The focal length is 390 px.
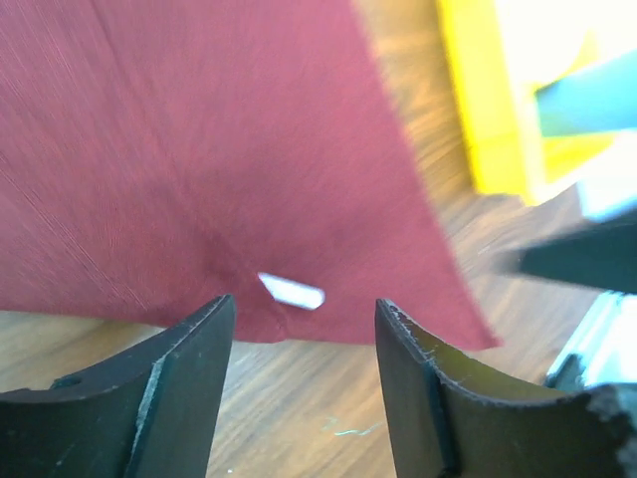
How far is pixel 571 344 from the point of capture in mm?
533

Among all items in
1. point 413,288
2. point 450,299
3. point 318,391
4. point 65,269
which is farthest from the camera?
point 450,299

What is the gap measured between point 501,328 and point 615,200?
0.345m

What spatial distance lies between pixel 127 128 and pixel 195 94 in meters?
0.043

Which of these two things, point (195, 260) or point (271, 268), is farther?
point (271, 268)

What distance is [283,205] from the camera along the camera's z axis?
25.0 centimetres

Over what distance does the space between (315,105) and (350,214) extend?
80mm

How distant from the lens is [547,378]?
0.487 meters

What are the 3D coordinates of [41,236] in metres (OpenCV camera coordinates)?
(-0.127, -0.003, 0.171)

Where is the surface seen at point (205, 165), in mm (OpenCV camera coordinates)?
(-67, -43, 218)

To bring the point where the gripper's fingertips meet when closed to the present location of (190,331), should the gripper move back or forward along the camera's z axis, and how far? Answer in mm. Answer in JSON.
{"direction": "back", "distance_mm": 44}

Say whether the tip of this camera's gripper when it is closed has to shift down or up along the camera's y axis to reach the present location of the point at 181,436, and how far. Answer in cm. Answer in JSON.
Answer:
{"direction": "down", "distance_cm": 2.2}

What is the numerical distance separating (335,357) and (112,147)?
0.628 ft

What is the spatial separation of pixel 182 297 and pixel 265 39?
0.541 feet

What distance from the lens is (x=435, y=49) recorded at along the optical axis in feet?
1.140

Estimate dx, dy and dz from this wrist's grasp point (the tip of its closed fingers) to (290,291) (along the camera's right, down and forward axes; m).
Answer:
(-0.014, 0.007, 0.098)

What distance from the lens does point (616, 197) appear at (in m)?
0.588

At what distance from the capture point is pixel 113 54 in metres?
0.190

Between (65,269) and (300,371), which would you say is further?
(300,371)

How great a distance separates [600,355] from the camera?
1.956 ft

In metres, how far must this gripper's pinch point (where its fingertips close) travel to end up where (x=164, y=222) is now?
0.101

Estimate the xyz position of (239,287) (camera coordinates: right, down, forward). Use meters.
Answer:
(-0.051, 0.027, 0.229)

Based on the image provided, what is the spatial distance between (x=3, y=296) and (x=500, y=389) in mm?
193

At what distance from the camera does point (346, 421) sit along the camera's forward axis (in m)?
0.283

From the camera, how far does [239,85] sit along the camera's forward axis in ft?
0.758

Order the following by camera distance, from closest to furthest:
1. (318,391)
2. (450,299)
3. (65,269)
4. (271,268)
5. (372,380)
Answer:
1. (65,269)
2. (271,268)
3. (318,391)
4. (372,380)
5. (450,299)
